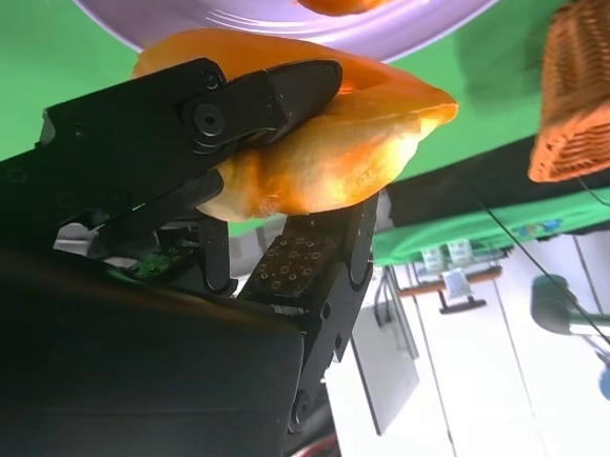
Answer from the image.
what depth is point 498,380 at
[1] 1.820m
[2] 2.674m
[1] 1.820m
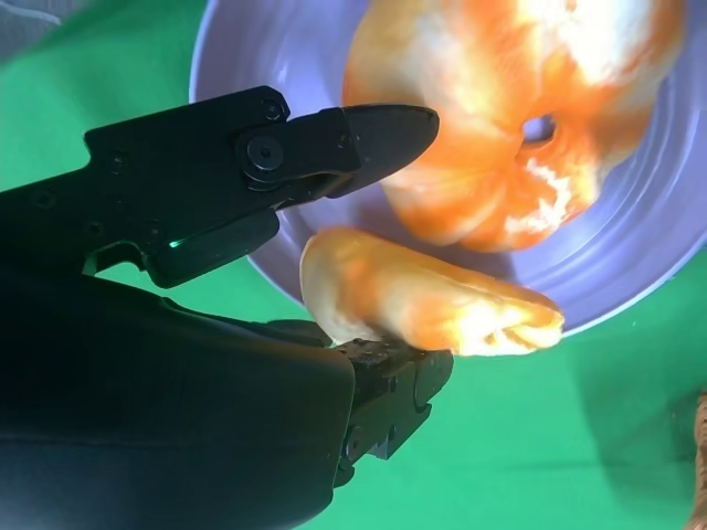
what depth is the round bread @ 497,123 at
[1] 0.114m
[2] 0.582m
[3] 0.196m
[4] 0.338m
[1] 0.114m
